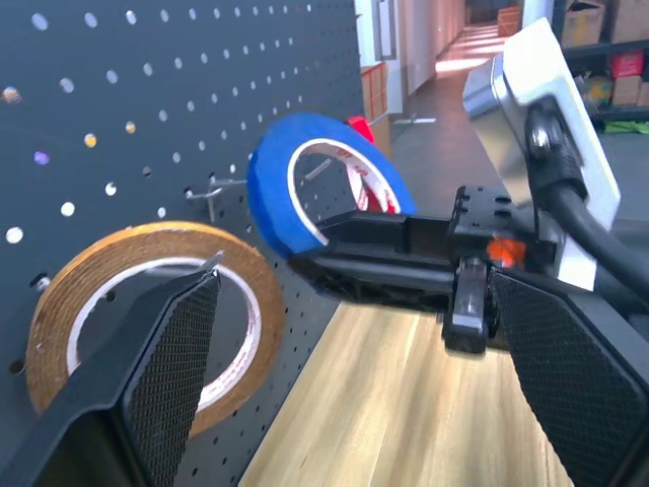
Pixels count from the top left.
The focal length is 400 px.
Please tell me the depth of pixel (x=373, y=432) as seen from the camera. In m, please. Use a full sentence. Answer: In this image, the depth of pixel (x=373, y=432) is roughly 0.333 m.
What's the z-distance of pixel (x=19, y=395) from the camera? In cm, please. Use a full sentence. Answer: Seen from the camera, pixel (x=19, y=395) lies at a depth of 15.2 cm.
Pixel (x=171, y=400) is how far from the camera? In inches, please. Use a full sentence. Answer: Along the camera's viewing axis, pixel (x=171, y=400) is 2.8 in out.
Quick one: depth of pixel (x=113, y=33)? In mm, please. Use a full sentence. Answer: From where the picture was taken, pixel (x=113, y=33) is about 182 mm away.
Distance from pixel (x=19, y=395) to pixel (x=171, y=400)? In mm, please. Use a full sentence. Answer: As the crow flies, pixel (x=171, y=400) to pixel (x=19, y=395) is 124 mm.
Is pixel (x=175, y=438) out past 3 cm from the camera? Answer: yes
